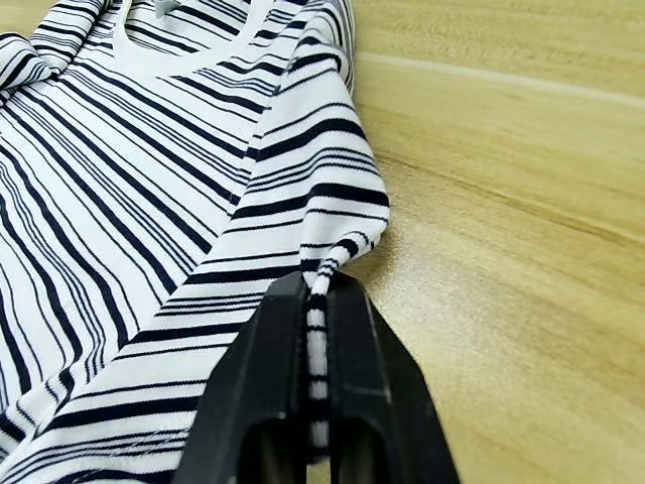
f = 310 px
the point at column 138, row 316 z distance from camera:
11.3cm.
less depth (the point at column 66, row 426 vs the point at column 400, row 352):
The point at column 400, row 352.
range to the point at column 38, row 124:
19.4cm.
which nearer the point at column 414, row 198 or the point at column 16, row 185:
The point at column 414, row 198.
